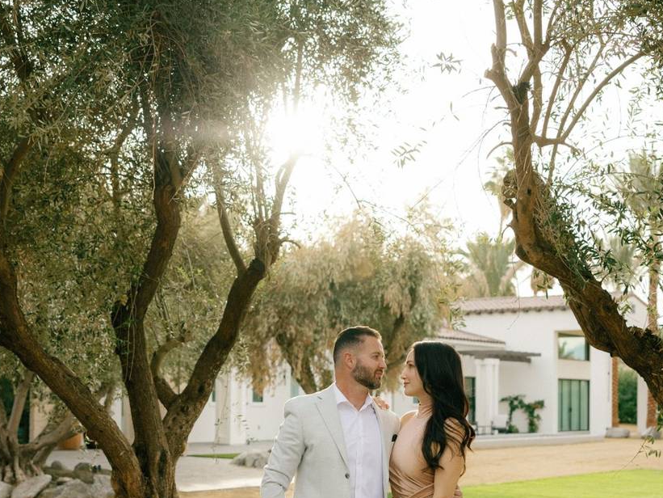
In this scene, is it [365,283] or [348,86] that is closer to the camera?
[348,86]

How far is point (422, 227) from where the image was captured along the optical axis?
58.5 feet

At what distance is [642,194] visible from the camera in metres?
5.53

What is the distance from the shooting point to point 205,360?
10.2m

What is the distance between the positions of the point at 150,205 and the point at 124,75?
239 centimetres

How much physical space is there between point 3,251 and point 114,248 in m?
1.42

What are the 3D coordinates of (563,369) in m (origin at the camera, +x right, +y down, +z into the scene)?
(10.74, 5.56, 42.38)

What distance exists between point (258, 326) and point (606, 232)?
14.8 meters

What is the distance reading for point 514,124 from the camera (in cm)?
605

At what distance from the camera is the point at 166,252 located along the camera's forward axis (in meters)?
9.00

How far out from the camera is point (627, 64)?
640cm

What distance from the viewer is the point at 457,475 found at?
171 inches

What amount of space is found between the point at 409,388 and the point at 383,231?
5.67 m

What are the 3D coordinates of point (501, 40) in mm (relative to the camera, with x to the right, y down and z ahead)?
(1151, -1416, 6218)

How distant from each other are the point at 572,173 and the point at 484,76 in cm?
91

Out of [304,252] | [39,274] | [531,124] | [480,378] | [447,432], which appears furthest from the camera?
[480,378]

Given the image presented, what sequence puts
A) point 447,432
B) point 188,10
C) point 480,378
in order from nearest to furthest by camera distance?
1. point 447,432
2. point 188,10
3. point 480,378

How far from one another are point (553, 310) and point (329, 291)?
2352 cm

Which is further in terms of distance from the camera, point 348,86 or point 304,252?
point 304,252

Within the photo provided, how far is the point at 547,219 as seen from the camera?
238 inches

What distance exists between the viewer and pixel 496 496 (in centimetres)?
1685

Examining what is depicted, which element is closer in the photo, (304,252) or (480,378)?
(304,252)

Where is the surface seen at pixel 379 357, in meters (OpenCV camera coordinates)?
(0.24, 0.53, 4.46)
